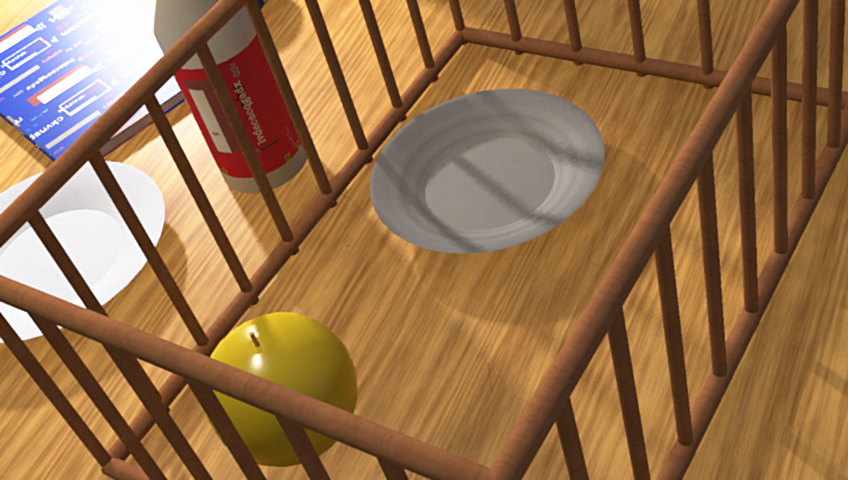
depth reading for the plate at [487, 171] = 759 millimetres
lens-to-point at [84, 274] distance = 780 millimetres
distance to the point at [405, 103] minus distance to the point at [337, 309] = 108 millimetres
